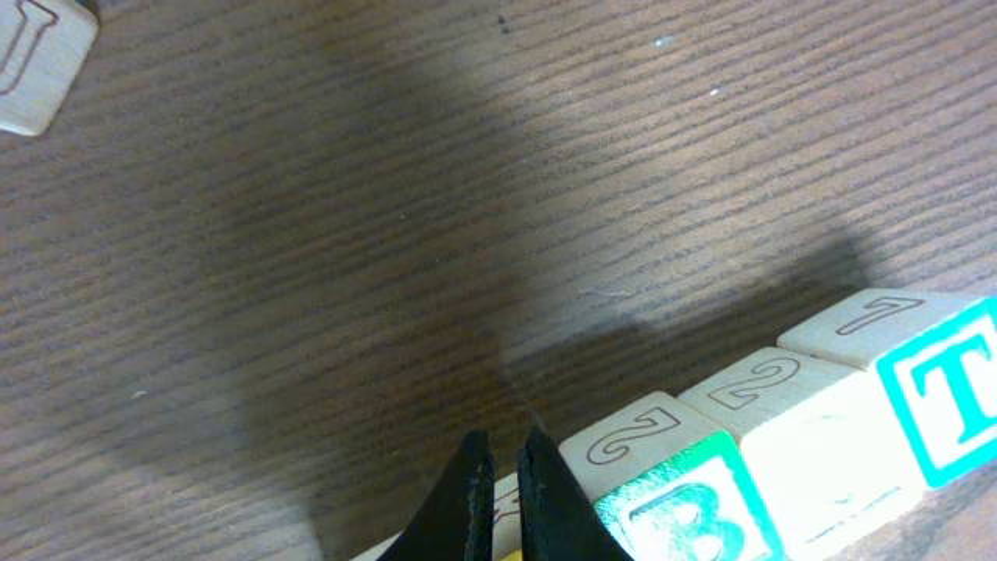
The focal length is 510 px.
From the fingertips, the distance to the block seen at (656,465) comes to 0.030 m.
